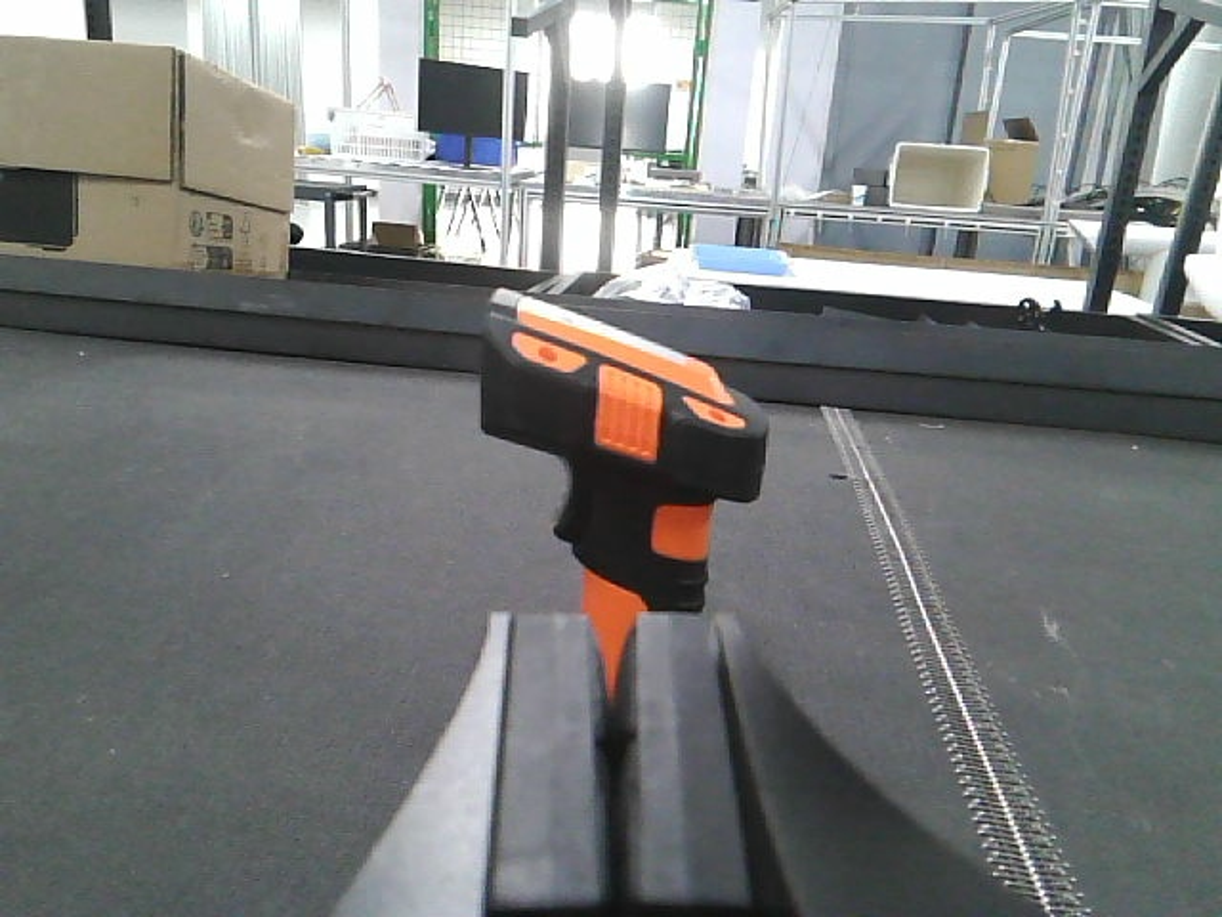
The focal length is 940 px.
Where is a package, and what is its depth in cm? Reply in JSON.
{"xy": [149, 161], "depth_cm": 94.9}
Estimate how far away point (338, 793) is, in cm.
34.0
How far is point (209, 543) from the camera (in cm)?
53.5
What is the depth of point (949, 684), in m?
0.44
